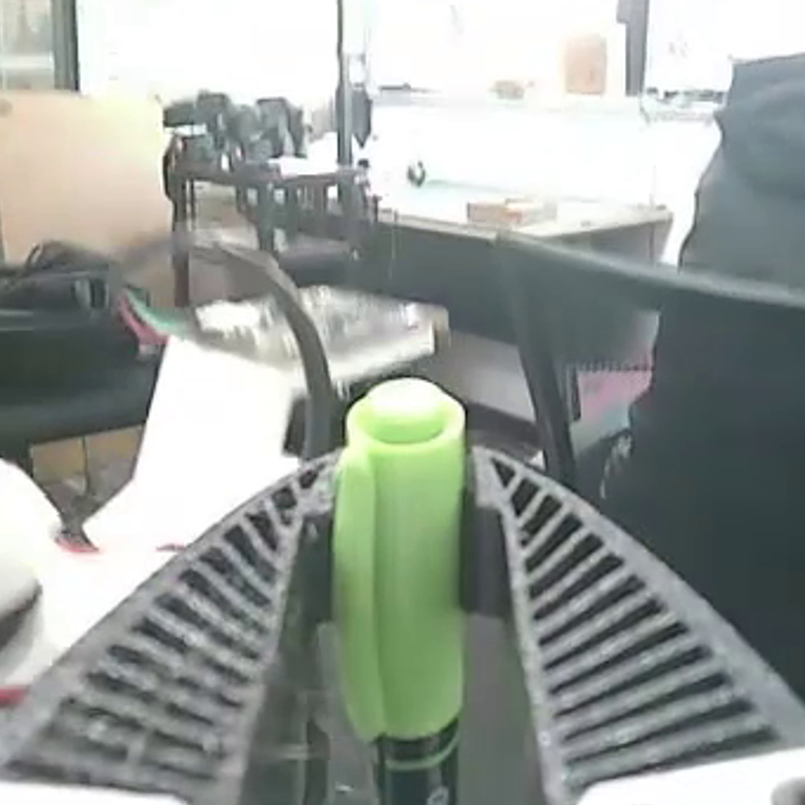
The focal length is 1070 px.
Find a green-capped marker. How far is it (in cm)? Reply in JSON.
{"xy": [400, 485], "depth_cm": 12.0}
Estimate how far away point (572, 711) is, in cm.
8.9
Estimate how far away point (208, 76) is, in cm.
307.5
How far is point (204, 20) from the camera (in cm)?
306.1
